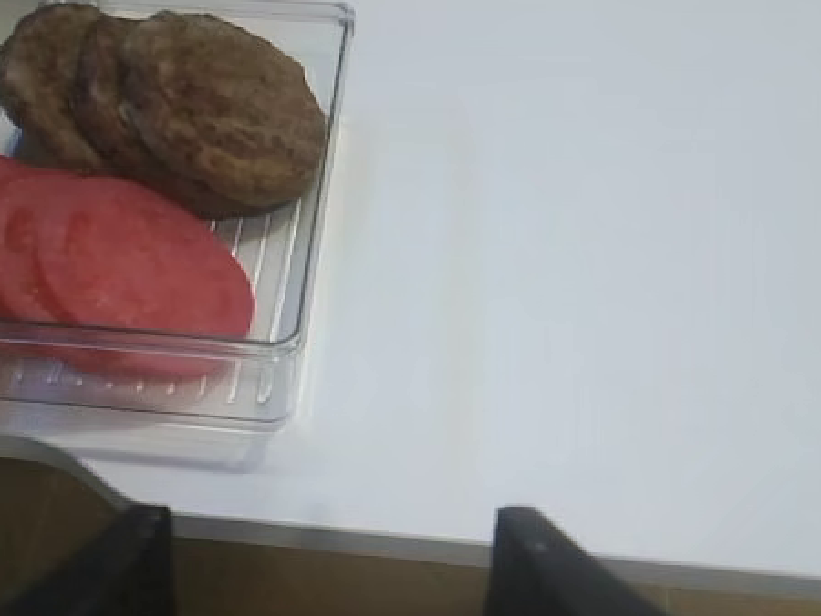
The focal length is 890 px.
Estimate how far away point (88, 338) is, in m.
0.28
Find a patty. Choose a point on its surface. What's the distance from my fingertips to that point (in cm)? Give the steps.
Where the fingertips would meet: at (332, 570), depth ≈ 12.2 cm
Patty: at (223, 106), depth ≈ 35.8 cm
Forward = object depth − fingertip depth = 35.8 − 12.2 = 23.6 cm
Right of the fingertips ≈ -4.4 cm
Down from the fingertips ≈ -13.8 cm
Total distance = √(forward² + right² + down²) = √(23.6² + (-4.4)² + (-13.8)²) = 27.7 cm
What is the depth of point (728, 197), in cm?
38.7
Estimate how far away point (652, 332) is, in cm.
34.3
